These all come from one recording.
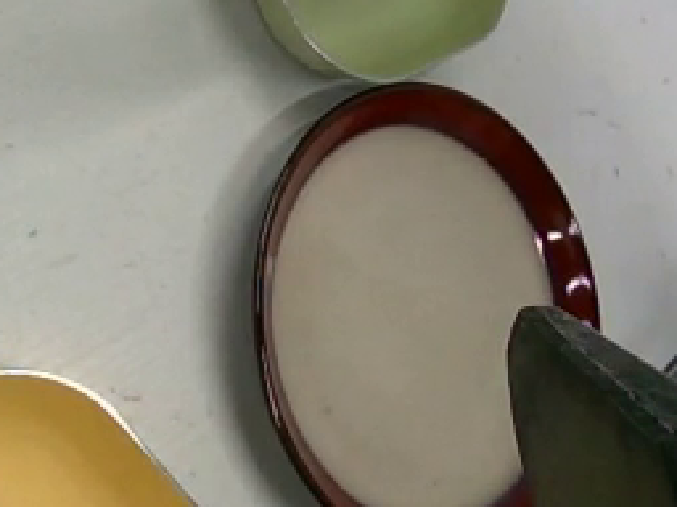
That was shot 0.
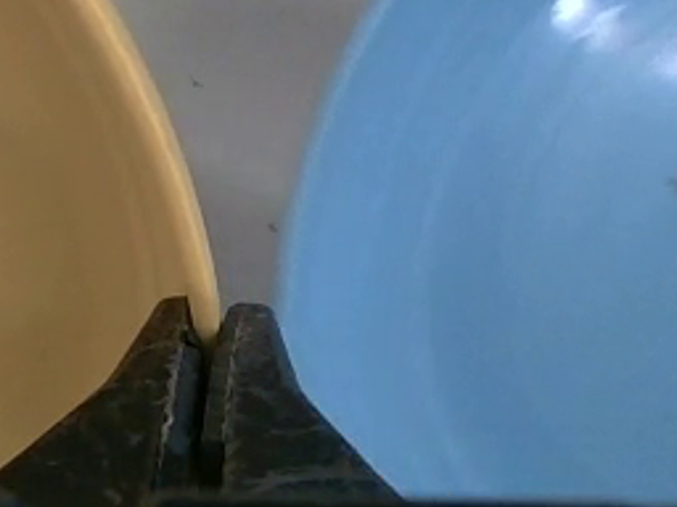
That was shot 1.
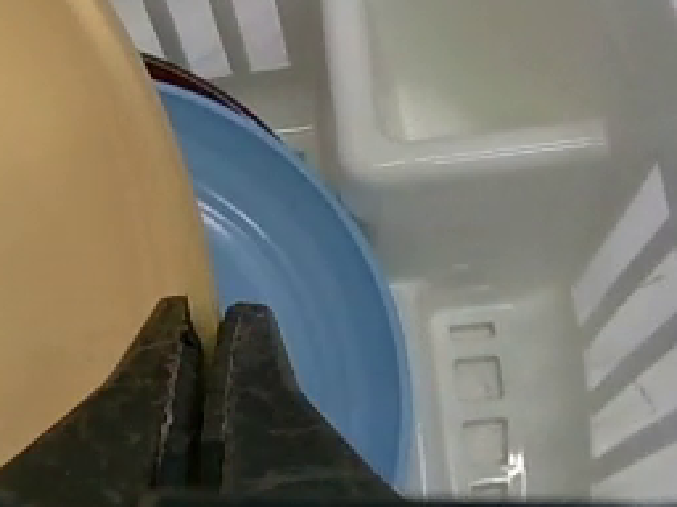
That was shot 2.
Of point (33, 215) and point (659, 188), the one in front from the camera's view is point (33, 215).
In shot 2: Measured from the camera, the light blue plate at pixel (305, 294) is 31.8 centimeters away.
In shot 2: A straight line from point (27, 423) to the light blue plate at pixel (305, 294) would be 15.9 centimeters long.
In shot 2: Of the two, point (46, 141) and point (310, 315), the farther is point (310, 315).
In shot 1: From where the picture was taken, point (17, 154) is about 15.4 centimeters away.
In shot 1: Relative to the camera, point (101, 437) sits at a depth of 9.3 centimeters.
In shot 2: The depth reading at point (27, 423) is 16.5 centimeters.
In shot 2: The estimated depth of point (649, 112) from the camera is 25.5 centimeters.
